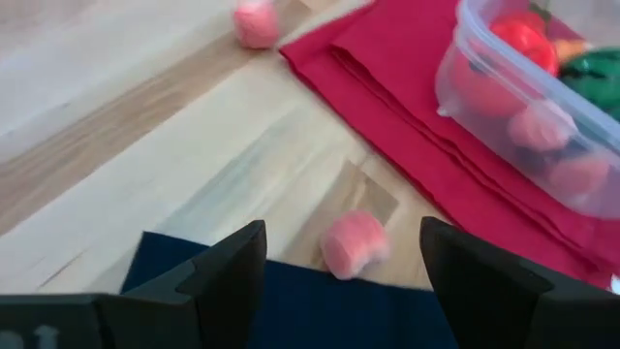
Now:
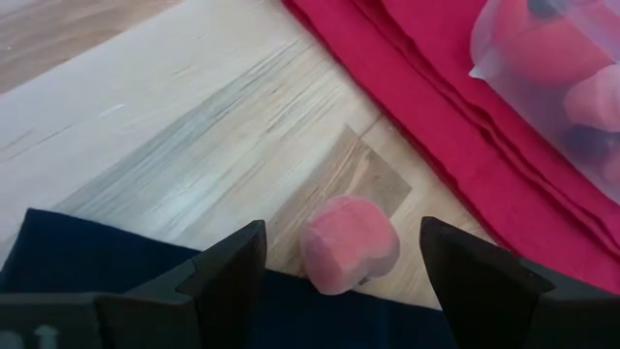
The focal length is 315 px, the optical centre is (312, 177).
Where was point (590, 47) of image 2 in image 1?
[511, 95]
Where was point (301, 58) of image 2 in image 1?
[310, 113]
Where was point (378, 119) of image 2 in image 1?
[370, 153]
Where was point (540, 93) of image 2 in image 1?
[489, 125]
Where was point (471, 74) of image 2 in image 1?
[439, 113]
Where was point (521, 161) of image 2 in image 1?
[483, 176]
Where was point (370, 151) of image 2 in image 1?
[366, 177]
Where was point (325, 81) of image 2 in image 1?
[329, 129]
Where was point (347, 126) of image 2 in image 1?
[348, 160]
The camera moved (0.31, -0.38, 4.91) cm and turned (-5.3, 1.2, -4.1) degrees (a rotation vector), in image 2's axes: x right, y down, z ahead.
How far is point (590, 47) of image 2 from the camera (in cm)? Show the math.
Match in image 1: (511, 95)
Lens distortion: small
With the camera's turn undone = (511, 95) rotated by (5.3, -1.2, 4.1) degrees = (513, 79)
Disparity in x = 513 − 590 = -77 px
Pixels from centre = 513 − 312 = 201 px
Depth = (focal length × move right − pixels from centre × move ahead) ÷ disparity = (315 × 0.31 − 201 × 4.91) ÷ (-77) = (97.65 − 986.91) ÷ (-77) = -889.26 ÷ (-77) = 11.5 cm
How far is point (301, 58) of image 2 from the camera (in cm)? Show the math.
Match in image 1: (310, 113)
Lens distortion: small
With the camera's turn undone = (310, 113) rotated by (5.3, -1.2, 4.1) degrees = (309, 82)
Disparity in y = 82 − 58 = 24 px
Pixels from centre = 82 − 177 = -95 px
Depth = (focal length × move down − pixels from centre × move ahead) ÷ disparity = (315 × (-0.38) − (-95) × 4.91) ÷ 24 = (-119.7 − (-466.45)) ÷ 24 = 346.75 ÷ 24 = 14.4 cm
